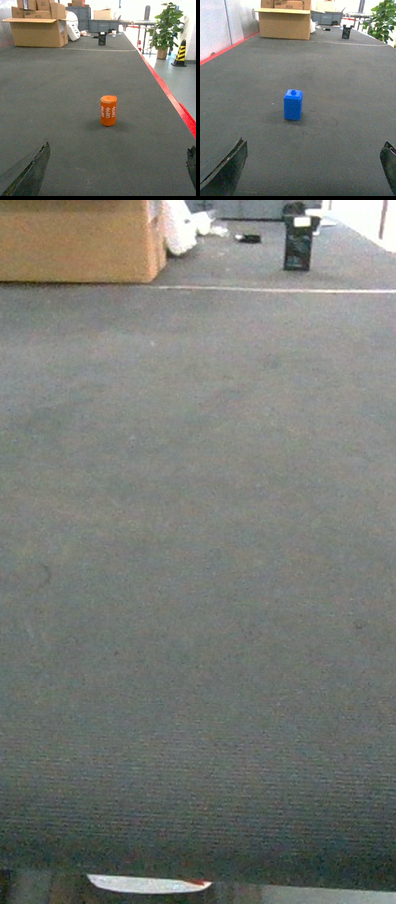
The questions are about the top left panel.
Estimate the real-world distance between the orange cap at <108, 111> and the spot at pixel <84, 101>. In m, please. 0.182 meters.
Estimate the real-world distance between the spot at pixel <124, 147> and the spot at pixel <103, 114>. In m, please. 0.107 meters.
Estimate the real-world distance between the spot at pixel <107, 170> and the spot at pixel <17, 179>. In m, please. 0.292 meters.
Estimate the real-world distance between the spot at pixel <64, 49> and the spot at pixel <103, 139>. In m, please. 1.273 meters.
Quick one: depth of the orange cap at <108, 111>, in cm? 43.9 centimeters.
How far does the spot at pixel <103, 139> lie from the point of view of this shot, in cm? 41.2 centimeters.
